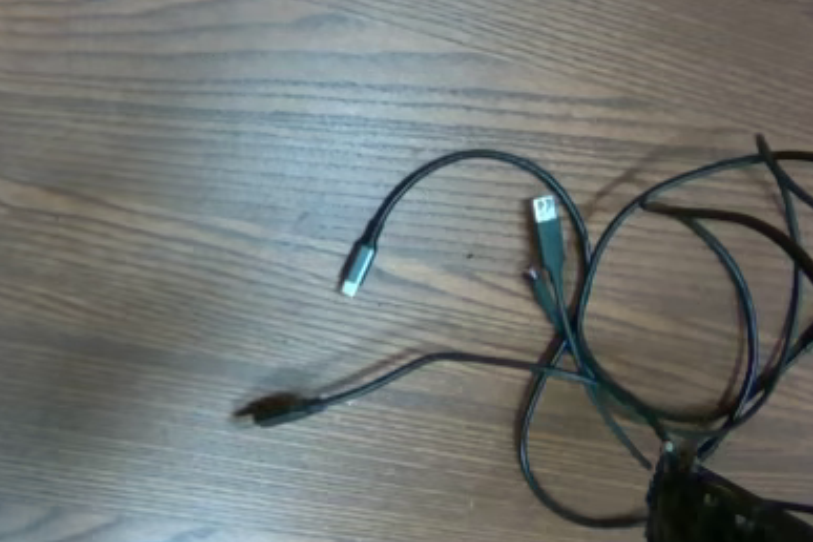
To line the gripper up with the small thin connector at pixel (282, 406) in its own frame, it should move 2.6cm left and 16.9cm down.
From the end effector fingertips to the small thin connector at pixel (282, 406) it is 28.3cm.
